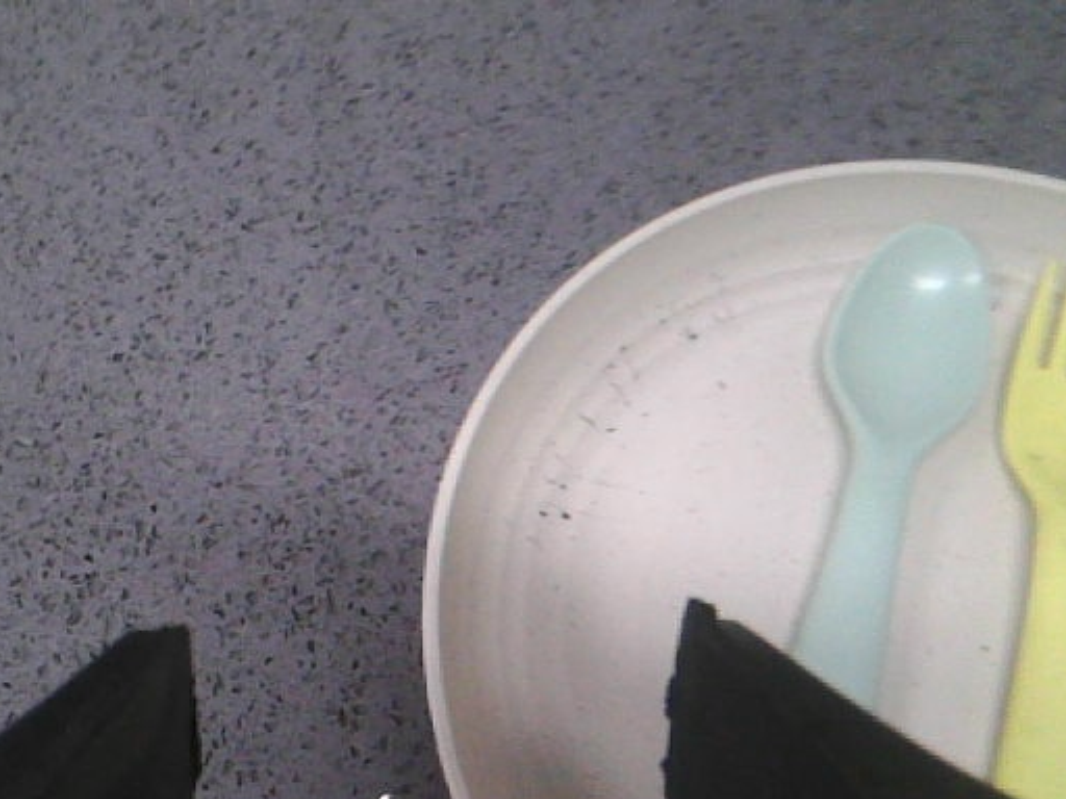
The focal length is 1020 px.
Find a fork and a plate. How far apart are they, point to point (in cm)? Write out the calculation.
Fork: pixel (1044, 425), depth ≈ 21.8 cm
Plate: pixel (646, 458), depth ≈ 22.6 cm
Offset across the image ≈ 8.2 cm
Depth offset = 22.6 - 21.8 = 0.8 cm
Distance = √(offset across the image² + depth offset²) = √(8.2² + 0.8²) = 8.2 cm
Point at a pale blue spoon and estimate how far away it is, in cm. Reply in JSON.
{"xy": [910, 327], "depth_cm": 22.4}
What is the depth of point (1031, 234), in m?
0.23
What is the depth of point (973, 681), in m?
0.21
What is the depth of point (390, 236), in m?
0.26
